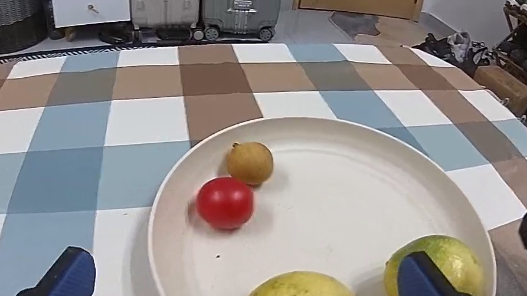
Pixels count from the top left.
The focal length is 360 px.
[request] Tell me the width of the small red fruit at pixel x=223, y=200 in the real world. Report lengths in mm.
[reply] Roughly 36 millimetres.
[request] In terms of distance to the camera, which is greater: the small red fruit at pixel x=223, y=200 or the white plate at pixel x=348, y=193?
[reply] The white plate, it's more distant.
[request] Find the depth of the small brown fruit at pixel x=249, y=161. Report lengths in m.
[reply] The camera is 0.250 metres from the small brown fruit at pixel x=249, y=161.
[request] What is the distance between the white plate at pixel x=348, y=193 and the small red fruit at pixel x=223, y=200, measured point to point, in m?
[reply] I get 0.105 metres.
